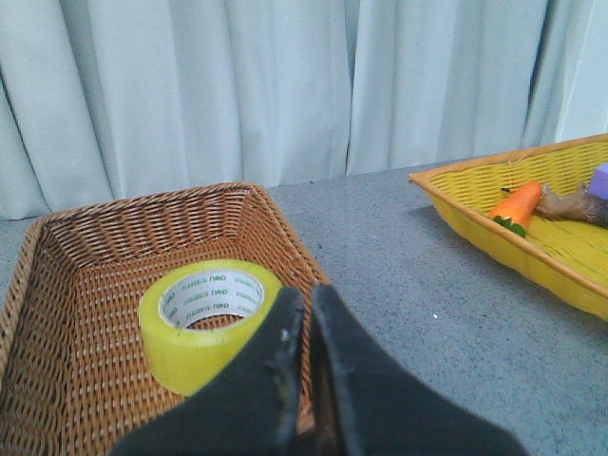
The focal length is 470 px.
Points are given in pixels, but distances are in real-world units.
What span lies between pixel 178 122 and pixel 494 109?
20.72 inches

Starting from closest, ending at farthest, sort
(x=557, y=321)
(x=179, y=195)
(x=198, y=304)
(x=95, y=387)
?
(x=95, y=387) → (x=198, y=304) → (x=557, y=321) → (x=179, y=195)

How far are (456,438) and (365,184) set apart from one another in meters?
0.681

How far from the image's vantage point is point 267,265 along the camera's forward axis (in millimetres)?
469

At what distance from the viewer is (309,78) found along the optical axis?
639mm

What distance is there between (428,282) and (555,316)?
11.8cm

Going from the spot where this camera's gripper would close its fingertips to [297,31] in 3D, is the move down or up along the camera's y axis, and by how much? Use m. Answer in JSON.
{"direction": "up", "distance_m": 0.262}

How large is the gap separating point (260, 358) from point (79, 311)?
16.64 inches

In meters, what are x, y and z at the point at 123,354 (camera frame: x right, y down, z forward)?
(-0.150, 0.120, 0.390)

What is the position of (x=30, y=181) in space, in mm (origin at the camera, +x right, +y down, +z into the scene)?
(-356, -35, 615)

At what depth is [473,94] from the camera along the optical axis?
766mm

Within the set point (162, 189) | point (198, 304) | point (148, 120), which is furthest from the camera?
point (162, 189)

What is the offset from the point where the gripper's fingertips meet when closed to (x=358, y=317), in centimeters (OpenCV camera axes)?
(5.2, 7.1, 33.2)

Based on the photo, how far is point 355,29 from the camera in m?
0.651

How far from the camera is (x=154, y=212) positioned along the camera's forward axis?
530mm

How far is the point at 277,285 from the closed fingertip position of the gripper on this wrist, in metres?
0.271

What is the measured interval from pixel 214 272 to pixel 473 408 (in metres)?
0.232

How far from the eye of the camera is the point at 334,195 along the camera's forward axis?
2.272ft

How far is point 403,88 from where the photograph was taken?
2.438ft

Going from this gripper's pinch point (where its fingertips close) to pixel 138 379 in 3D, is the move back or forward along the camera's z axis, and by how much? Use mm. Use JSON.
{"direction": "forward", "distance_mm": 250}

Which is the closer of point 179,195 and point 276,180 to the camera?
point 179,195

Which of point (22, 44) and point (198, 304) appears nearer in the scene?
point (198, 304)

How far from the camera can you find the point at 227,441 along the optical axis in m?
0.052

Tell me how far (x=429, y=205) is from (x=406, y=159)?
0.507 ft

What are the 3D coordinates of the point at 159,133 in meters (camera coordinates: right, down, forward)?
(-0.197, -0.102, 0.635)

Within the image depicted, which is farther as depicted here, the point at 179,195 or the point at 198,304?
the point at 179,195

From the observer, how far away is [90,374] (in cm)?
37.2
